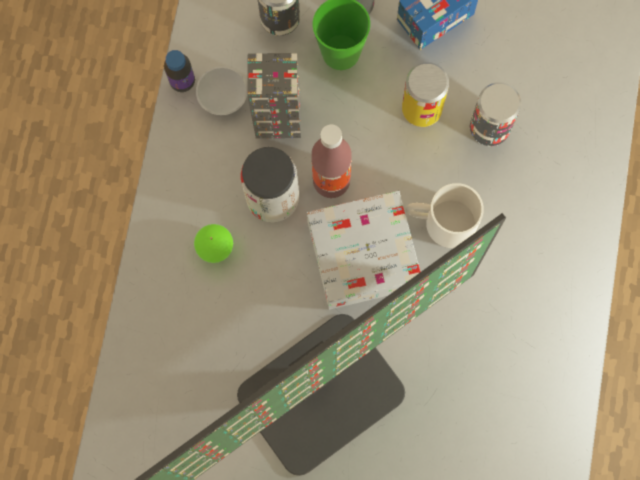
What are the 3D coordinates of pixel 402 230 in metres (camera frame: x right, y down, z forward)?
(0.126, -0.014, 1.825)

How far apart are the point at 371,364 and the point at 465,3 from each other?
0.59m

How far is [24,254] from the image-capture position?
9.033 ft

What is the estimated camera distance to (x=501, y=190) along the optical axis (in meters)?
1.91

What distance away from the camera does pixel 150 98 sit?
9.310 feet

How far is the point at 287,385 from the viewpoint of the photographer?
1.44 metres

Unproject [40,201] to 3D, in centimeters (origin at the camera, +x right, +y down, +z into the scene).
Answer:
(-65.0, -9.0, 278.2)

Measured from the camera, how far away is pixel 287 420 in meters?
1.82

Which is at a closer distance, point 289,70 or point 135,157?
point 289,70

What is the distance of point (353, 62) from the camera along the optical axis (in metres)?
1.94

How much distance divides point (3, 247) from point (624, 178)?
4.875ft

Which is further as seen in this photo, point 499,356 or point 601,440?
point 601,440

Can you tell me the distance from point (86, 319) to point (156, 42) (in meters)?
0.69

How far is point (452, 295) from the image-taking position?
1.87 m

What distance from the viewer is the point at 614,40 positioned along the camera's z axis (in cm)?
196.6

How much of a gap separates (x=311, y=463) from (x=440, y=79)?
614 millimetres

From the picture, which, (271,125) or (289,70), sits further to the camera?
(271,125)
